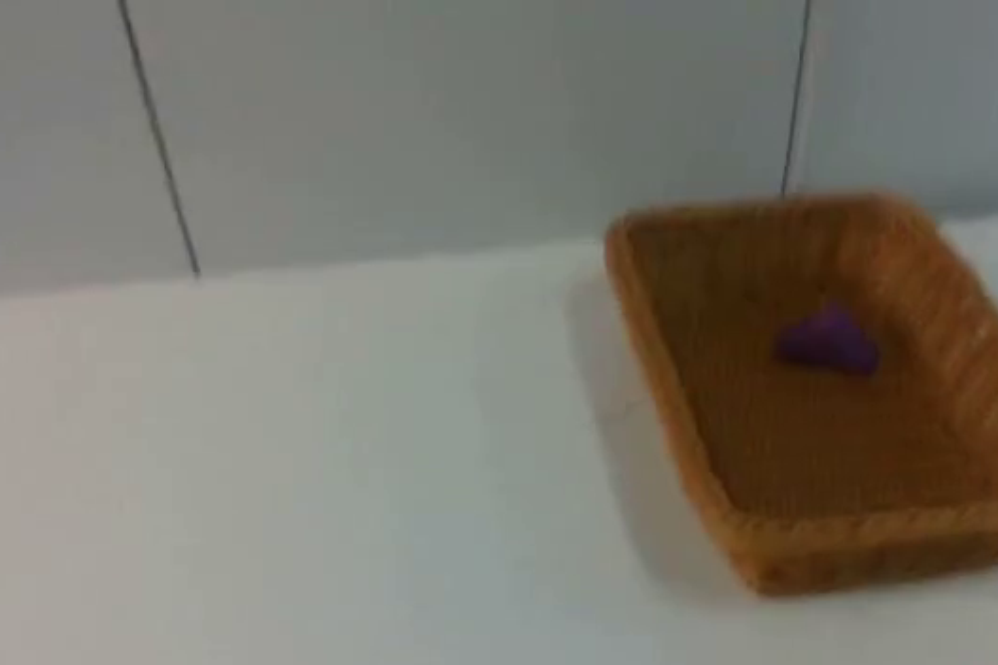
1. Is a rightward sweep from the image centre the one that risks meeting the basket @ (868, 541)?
yes
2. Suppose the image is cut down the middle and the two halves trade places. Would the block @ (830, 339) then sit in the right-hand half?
no
